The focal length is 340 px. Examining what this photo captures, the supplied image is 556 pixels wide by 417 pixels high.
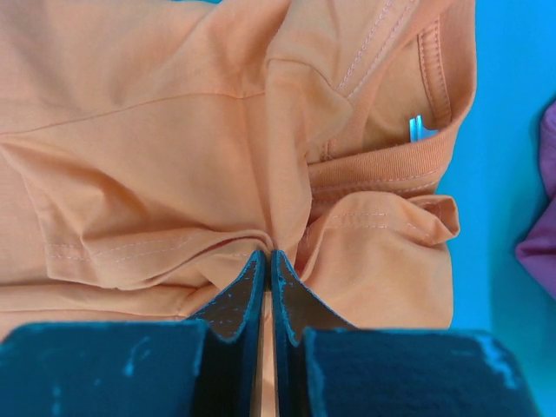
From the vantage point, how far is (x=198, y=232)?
0.620ft

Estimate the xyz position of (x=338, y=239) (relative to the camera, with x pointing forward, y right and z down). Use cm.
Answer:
(18.1, 3.2, 1.5)

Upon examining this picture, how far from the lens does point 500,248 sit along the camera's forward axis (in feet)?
0.73

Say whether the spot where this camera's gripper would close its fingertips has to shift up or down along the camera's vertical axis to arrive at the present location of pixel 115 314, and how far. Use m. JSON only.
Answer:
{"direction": "down", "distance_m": 0.040}

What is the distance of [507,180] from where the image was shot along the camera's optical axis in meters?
0.21

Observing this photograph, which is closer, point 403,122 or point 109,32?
point 109,32

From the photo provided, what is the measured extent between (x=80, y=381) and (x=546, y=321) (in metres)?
0.30

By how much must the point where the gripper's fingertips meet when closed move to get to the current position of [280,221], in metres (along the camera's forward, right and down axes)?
(0.024, 0.005, -0.015)

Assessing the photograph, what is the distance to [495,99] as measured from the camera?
0.668ft

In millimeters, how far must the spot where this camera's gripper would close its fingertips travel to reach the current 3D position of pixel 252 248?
29

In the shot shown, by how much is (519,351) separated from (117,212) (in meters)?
0.28

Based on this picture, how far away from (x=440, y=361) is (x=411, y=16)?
18.7 centimetres

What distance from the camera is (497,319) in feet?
0.76

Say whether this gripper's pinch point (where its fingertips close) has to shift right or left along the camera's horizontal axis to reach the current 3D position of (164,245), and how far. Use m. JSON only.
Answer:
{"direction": "left", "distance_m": 0.058}

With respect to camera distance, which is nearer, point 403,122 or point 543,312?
point 403,122

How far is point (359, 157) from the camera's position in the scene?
18.6 centimetres

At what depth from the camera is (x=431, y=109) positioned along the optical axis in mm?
196

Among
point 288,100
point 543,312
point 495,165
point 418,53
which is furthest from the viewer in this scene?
point 543,312

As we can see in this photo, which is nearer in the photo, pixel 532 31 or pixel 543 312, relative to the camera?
pixel 532 31

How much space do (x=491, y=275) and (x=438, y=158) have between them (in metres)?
0.10

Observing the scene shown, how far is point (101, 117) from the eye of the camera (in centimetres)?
17.4

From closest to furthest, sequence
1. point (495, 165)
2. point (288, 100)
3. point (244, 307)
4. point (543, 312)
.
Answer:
point (244, 307), point (288, 100), point (495, 165), point (543, 312)

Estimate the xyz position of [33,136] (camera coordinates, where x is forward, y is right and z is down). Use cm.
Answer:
(17.1, -12.4, -3.8)

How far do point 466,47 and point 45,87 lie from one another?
21.9cm

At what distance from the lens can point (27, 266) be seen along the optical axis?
0.619 feet

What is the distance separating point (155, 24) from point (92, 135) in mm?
65

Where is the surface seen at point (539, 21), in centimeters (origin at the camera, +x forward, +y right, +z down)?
(19.8, 15.4, -11.2)
